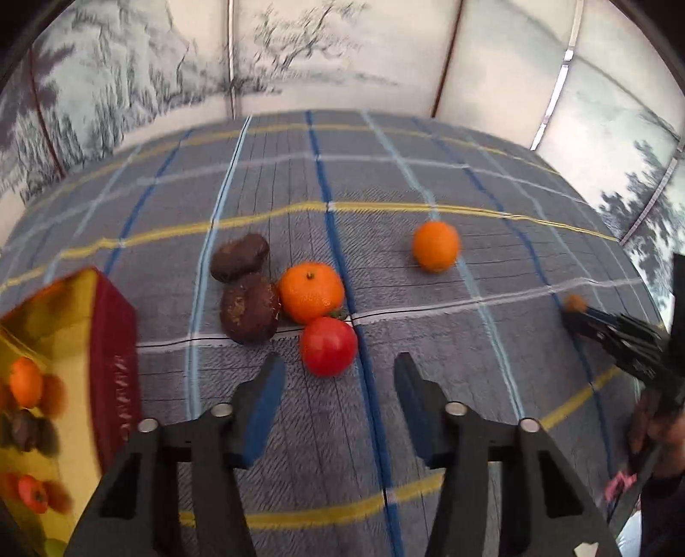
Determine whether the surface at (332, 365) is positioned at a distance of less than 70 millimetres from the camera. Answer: no
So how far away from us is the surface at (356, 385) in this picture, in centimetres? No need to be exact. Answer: Estimated at 14 centimetres.
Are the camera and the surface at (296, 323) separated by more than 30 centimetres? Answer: no
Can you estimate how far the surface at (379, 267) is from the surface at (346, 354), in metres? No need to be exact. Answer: Around 0.08 metres.
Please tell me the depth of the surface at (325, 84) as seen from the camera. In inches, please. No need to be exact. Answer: Depth: 18 inches.
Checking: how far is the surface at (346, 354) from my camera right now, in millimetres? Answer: Somewhere near 131 millimetres.
